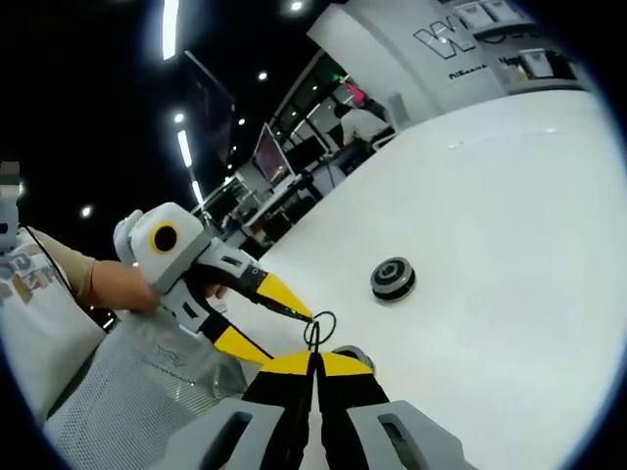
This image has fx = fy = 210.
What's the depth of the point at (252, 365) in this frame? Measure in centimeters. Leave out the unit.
22.5

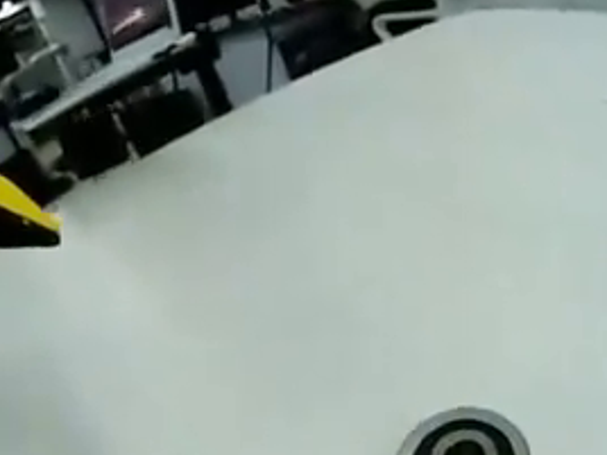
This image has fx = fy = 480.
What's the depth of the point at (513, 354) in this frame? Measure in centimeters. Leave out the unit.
17.3

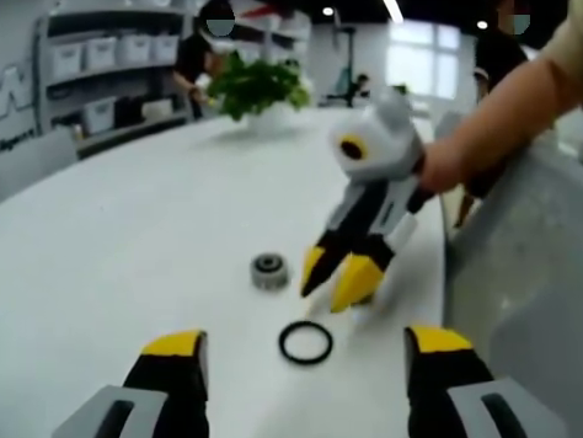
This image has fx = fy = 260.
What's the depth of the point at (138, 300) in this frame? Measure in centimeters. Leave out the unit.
24.2

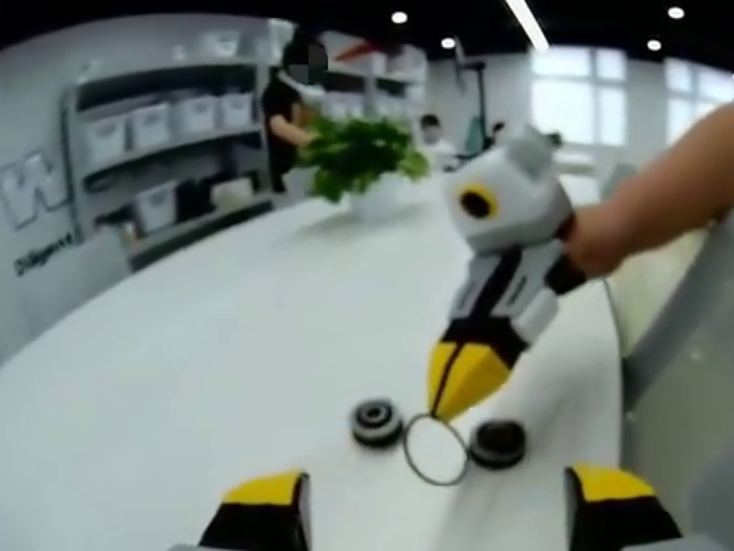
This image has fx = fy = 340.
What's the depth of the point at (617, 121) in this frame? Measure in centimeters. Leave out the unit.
347.3

